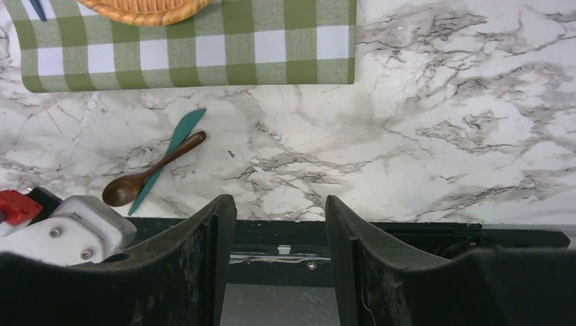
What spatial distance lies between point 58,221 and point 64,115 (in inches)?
8.15

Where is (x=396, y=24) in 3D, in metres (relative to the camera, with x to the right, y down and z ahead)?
(0.084, -0.111, 0.230)

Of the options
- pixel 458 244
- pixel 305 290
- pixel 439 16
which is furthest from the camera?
pixel 305 290

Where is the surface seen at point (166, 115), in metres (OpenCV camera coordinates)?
(-0.125, -0.050, 0.296)

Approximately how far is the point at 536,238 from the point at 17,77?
0.571 meters

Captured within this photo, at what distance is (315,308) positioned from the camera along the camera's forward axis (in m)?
0.438

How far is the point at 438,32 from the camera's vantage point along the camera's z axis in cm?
23.0

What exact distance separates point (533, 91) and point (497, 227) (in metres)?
0.157

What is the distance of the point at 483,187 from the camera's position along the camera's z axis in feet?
0.982

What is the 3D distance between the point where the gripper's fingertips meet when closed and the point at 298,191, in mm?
181

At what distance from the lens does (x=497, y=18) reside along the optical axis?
220 mm

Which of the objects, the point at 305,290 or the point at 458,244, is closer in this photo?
the point at 458,244

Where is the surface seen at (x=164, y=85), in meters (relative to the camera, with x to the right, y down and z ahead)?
(-0.111, -0.070, 0.260)

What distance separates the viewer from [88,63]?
25.7 cm

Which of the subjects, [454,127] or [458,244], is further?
[458,244]

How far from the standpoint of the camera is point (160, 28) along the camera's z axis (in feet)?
0.805

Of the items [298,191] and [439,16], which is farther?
[298,191]

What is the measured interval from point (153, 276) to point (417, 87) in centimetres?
25.4

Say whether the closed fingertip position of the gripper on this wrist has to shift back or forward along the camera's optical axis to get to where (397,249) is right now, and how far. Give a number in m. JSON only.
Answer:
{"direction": "back", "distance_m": 0.071}

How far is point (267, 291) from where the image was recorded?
430mm

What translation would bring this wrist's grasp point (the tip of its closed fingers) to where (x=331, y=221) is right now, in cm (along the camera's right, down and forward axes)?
(2.3, 0.5, -2.6)

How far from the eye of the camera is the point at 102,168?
344 mm

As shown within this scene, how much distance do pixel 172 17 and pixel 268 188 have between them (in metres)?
0.189

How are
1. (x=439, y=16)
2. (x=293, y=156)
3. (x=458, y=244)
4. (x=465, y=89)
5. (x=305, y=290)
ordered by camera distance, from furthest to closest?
(x=305, y=290) → (x=458, y=244) → (x=293, y=156) → (x=465, y=89) → (x=439, y=16)

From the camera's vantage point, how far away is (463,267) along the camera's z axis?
0.118 feet

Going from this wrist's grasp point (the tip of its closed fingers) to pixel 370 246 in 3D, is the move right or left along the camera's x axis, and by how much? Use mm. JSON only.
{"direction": "right", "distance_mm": 27}

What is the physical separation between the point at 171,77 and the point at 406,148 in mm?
226
